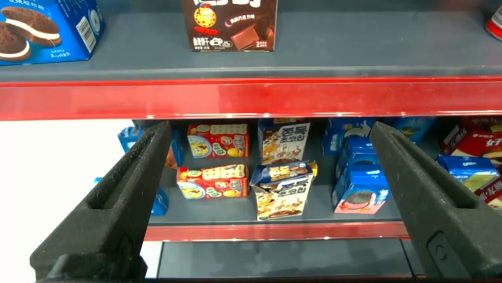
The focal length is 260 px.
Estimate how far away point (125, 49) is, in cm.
27.8
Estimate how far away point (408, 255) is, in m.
0.88
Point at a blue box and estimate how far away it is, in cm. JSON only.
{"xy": [47, 28], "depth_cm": 23.9}
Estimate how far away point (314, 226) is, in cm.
57.1
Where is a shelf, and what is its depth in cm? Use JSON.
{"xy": [251, 99], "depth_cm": 25.6}
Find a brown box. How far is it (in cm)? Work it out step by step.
Pixel: (228, 23)
Edge pixels: (186, 25), (275, 25)
Size in pixels = 275 − 186 = 89 px
True size ≈ 8.8 cm
Distance = focal length × true size / size in pixels = 260 × 8.8 / 89 = 25.7 cm
